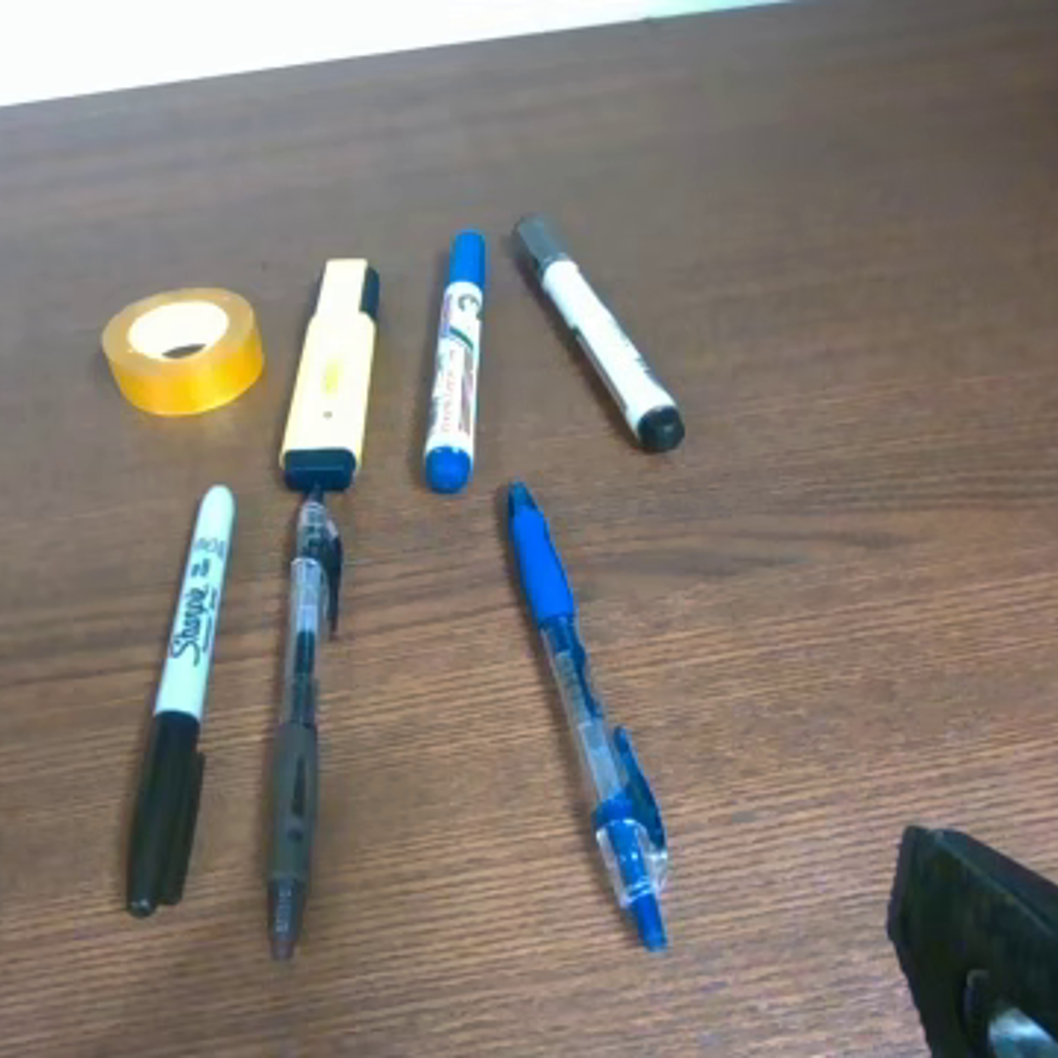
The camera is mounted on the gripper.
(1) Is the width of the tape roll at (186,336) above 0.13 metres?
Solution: nope
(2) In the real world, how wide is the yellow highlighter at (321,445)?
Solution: 25 millimetres
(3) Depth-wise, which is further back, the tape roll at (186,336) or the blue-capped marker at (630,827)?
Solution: the tape roll
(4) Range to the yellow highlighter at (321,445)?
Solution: 310 millimetres
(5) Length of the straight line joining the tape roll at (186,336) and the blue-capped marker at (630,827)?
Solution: 240 millimetres
